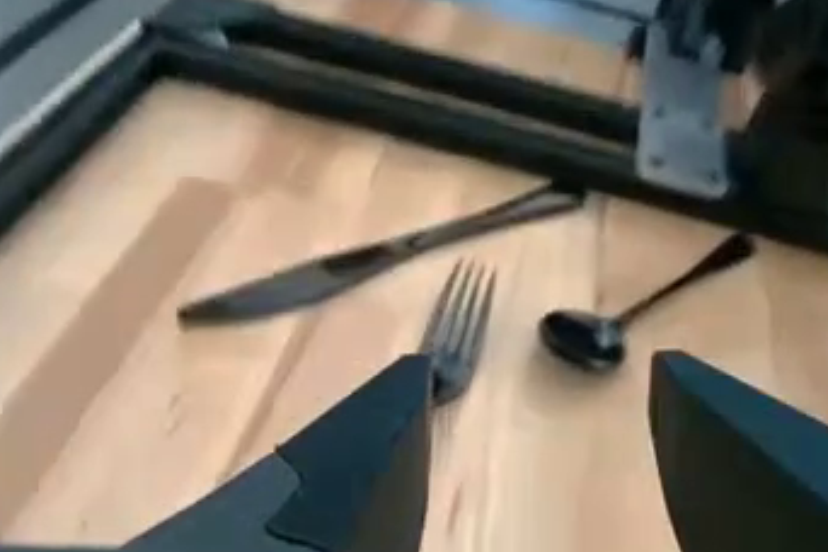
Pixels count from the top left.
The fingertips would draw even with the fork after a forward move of 22.8 centimeters.
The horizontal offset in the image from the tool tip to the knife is 5.8 centimeters to the left.
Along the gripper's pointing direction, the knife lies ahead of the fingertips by 26.1 centimeters.
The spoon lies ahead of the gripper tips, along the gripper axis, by 26.7 centimeters.
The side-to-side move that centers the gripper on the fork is 1.7 centimeters to the left.
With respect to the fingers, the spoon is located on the right.
